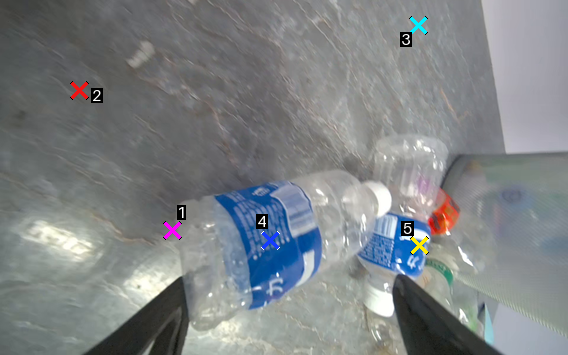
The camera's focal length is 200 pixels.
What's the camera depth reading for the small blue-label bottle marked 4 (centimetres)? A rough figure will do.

9 centimeters

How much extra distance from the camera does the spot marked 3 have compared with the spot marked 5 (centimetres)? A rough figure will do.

8 centimeters

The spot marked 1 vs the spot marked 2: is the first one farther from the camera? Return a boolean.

true

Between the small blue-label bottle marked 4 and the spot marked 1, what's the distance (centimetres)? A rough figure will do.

8 centimeters

